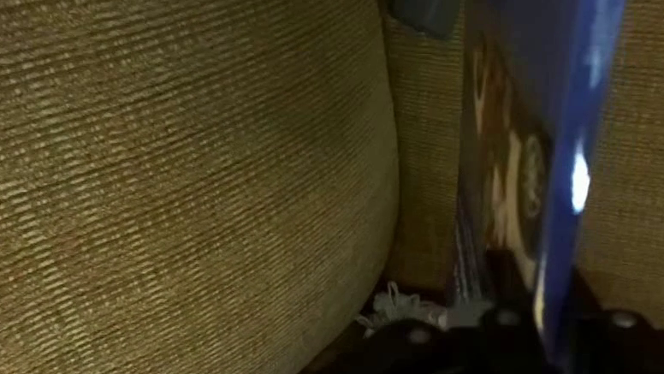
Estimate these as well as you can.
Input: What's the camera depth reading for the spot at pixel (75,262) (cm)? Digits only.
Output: 28.2
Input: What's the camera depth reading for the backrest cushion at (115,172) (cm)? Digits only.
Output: 28.6
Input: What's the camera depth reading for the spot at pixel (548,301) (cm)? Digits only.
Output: 13.2
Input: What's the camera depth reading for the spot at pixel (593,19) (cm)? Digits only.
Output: 9.9
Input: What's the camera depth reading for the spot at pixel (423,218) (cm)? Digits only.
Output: 50.7
